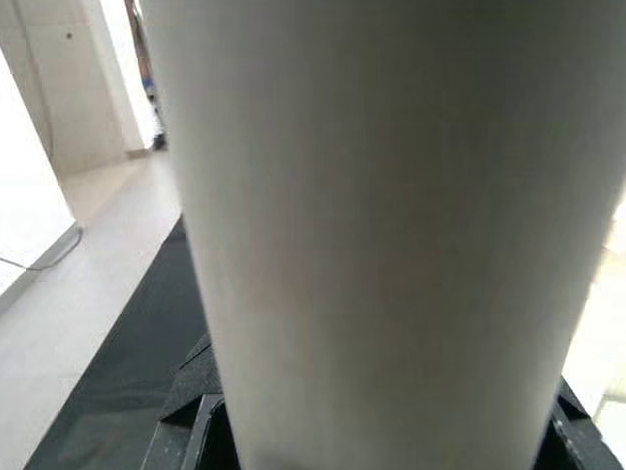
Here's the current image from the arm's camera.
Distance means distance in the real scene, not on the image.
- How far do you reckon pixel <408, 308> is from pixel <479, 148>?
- Best guess: 1.9 centimetres.
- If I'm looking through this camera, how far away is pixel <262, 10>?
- It's 3.7 centimetres away.
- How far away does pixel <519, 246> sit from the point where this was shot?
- 4.5 centimetres, roughly.
